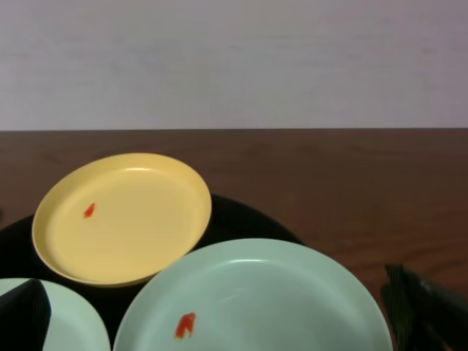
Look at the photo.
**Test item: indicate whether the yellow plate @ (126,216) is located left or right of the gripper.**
Pretty sure it's left.

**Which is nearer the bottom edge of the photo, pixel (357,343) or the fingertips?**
Pixel (357,343) is closer to the bottom edge than the fingertips.

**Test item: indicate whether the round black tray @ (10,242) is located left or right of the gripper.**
Pretty sure it's left.

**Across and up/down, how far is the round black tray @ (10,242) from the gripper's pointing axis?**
It's 206 mm left and 137 mm down.

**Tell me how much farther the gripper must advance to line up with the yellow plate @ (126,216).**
That'd be 251 mm.

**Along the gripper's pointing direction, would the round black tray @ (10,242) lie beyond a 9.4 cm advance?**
yes

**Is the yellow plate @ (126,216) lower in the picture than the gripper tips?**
No.

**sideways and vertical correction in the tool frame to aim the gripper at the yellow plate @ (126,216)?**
Shift 90 mm left and 123 mm down.

